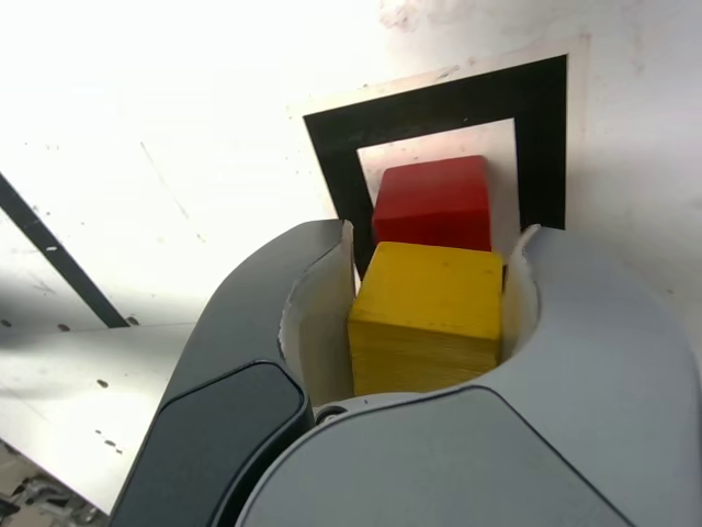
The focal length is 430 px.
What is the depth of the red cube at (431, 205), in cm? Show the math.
Physical size ≈ 3.9 cm
Edge pixels: (375, 208), (488, 203)
Size in the image = √((488 - 375)² + (208 - 203)²) = 113 px
Depth = focal length × physical size / size in the image = 430 × 3.9 / 113 = 14.8 cm
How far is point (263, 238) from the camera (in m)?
0.218
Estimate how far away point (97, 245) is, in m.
0.244
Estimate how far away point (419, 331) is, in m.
0.109
